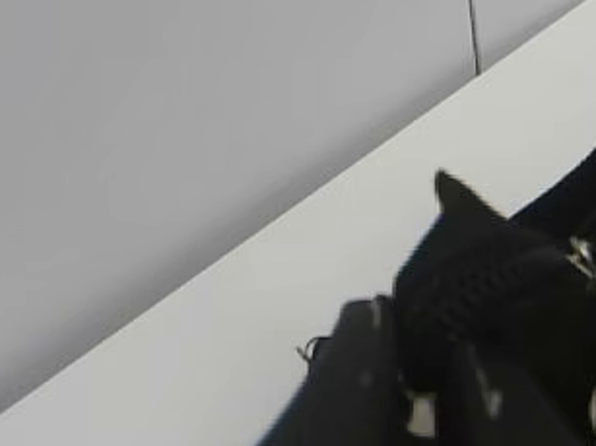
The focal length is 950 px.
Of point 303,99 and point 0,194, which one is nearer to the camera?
point 0,194

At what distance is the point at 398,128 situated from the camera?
1.929ft

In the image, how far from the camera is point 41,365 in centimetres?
47.8

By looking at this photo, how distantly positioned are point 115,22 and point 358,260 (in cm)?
16.8

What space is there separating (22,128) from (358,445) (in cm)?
36.2

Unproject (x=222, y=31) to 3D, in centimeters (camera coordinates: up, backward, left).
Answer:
(9.4, -47.1, 3.8)

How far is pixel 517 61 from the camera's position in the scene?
24.22 inches

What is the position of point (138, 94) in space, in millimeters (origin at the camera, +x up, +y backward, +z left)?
(61, -453, 74)

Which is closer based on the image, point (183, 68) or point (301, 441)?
point (301, 441)

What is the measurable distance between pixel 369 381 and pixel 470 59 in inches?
21.15

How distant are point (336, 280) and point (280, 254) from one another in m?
0.038

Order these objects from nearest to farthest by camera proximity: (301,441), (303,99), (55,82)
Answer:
(301,441)
(55,82)
(303,99)

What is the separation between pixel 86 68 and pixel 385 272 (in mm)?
173

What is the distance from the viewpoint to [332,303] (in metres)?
0.472

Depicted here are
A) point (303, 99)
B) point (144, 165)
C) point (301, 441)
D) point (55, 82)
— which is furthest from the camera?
point (303, 99)

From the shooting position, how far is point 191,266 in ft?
1.700

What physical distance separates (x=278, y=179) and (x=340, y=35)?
8.7cm

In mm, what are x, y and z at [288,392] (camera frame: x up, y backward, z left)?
(-74, -433, 4)

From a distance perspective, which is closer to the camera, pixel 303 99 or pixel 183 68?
pixel 183 68

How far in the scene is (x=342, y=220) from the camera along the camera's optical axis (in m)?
0.519

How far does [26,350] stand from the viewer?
46.8 cm

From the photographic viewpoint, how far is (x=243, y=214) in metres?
0.528

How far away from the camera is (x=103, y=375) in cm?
46.1
